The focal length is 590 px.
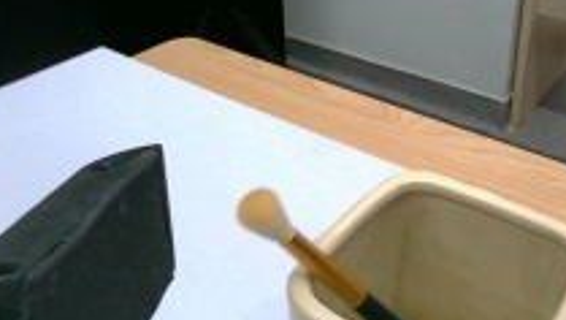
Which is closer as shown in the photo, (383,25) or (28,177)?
(28,177)

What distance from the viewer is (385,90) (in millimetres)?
1705

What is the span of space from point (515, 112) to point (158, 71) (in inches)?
46.85

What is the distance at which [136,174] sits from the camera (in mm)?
88

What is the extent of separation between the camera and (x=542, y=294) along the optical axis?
7.90 inches

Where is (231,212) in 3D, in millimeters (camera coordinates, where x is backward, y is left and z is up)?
(-381, 31, -33)

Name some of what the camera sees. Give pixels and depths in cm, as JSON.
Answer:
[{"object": "small brush", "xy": [337, 280], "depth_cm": 18.6}]

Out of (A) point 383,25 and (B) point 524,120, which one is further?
(A) point 383,25

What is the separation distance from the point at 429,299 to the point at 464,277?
0.023 meters

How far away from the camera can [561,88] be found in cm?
165.7

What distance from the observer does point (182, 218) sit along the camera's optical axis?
381 mm

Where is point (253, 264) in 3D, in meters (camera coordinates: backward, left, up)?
(-0.341, 0.015, -0.059)

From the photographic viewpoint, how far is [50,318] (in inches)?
2.67

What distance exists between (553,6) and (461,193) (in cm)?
130.0

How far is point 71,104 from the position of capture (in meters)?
0.516

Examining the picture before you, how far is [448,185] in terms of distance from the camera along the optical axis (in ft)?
0.684

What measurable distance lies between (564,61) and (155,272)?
182.5 cm

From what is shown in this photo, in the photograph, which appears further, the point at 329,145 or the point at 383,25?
the point at 383,25
